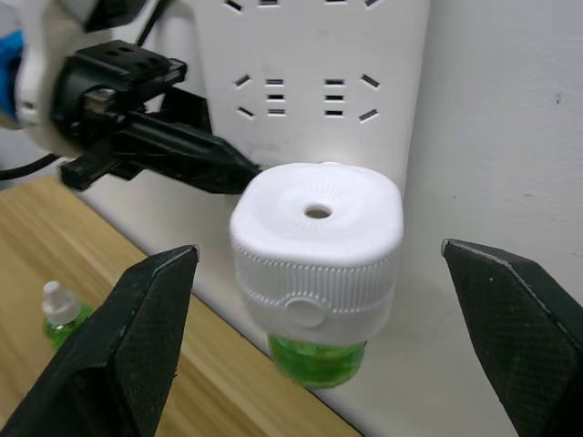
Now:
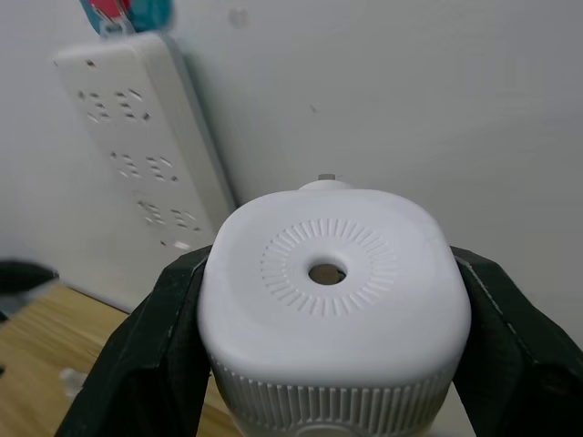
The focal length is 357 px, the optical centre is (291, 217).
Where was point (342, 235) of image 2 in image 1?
moved
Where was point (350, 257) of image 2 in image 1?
moved
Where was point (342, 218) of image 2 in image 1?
moved
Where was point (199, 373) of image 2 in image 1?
on the gripper
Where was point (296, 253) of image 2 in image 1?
moved
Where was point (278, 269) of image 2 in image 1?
moved
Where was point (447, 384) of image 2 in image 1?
on the gripper
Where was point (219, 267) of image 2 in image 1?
moved
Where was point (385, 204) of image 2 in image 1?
moved
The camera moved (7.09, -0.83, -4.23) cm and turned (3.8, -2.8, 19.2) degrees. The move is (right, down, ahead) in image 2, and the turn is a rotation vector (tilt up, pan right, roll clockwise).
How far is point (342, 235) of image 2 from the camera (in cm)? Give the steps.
Same point in image 1: it moved, so can't triangulate
Estimated depth ≈ 8.5 cm
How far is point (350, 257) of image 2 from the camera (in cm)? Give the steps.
Same point in image 1: it moved, so can't triangulate
Estimated depth ≈ 8.0 cm
